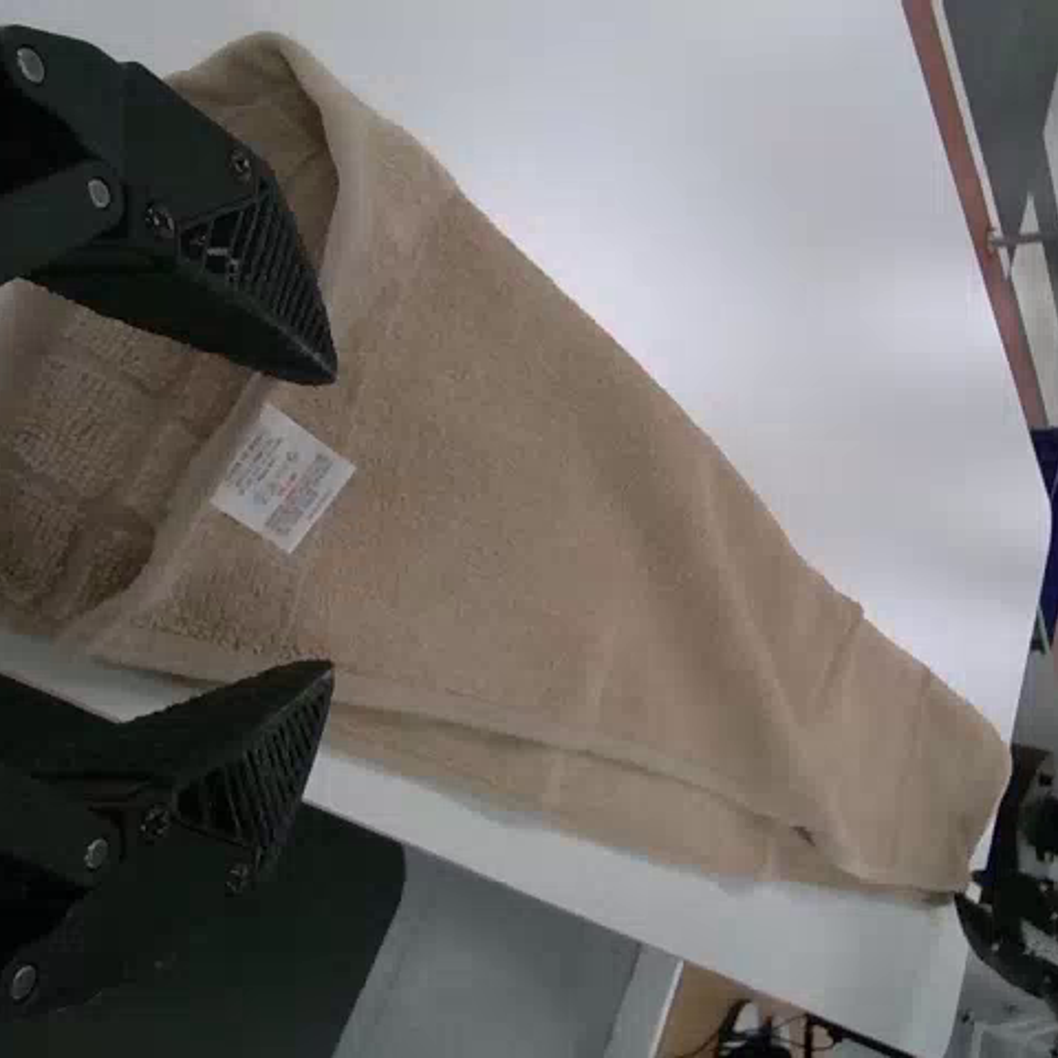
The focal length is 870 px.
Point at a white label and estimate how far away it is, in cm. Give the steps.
Pixel: (283, 477)
Edges: (249, 528), (311, 434)
Apparent size = √((311 − 249)² + (528 − 434)²) = 113 px
Physical size ≈ 3.1 cm
Depth = focal length × physical size ÷ apparent size = 870 × 3.1 ÷ 113 = 23.9 cm
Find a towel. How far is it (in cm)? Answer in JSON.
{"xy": [583, 508], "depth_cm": 33.8}
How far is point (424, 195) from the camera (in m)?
0.26
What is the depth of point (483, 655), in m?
0.30
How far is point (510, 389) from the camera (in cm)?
30.2
